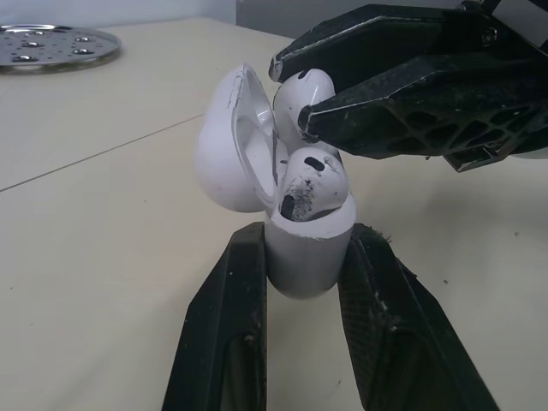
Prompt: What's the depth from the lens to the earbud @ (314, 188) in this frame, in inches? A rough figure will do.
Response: Around 3in.

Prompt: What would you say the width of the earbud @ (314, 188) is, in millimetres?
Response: Around 14mm.

